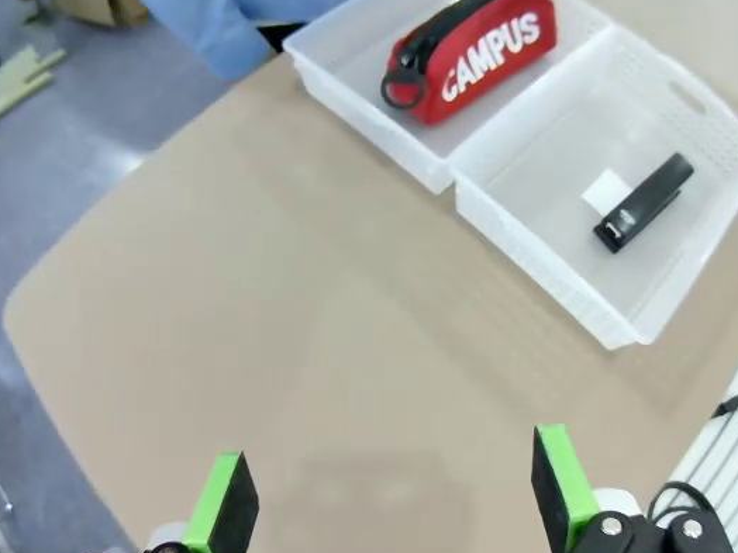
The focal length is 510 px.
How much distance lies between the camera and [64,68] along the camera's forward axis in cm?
189.5

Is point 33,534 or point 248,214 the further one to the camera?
point 33,534

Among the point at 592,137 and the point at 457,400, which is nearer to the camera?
the point at 457,400

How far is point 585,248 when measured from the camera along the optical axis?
45.3 centimetres

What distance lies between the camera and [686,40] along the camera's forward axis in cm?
55.3

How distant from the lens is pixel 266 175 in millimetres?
502

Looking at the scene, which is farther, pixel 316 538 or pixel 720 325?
pixel 720 325

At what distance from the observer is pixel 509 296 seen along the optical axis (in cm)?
44.3

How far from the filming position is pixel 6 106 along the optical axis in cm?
181.0

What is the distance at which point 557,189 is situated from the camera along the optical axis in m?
0.48

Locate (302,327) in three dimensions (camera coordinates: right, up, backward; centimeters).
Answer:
(-5.9, -4.4, -44.3)

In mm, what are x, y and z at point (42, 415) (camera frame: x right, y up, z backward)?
(-1028, -427, -1338)

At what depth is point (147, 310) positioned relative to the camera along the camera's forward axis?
458 millimetres

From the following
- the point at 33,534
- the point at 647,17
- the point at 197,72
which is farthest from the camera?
the point at 197,72

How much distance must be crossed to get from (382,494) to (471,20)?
0.43 m

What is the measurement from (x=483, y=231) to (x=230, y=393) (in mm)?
268

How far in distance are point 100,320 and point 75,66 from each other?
2.03 meters

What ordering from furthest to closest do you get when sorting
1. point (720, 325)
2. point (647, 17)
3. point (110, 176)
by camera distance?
point (110, 176)
point (647, 17)
point (720, 325)

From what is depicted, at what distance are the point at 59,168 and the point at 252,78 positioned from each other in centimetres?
156.0

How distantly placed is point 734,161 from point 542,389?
33.8 centimetres

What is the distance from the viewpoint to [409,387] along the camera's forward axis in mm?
419

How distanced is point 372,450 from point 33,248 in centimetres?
170.2

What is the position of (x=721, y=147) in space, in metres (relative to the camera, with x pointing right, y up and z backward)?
(0.384, 0.147, -0.452)
